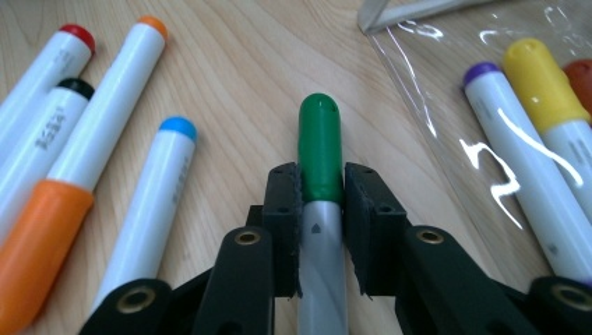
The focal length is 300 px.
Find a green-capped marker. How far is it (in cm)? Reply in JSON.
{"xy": [319, 150], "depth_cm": 9.4}
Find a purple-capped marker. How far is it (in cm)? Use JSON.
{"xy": [531, 182], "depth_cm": 10.9}
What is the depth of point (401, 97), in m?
0.137
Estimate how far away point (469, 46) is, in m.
0.151
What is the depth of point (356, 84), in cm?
14.0
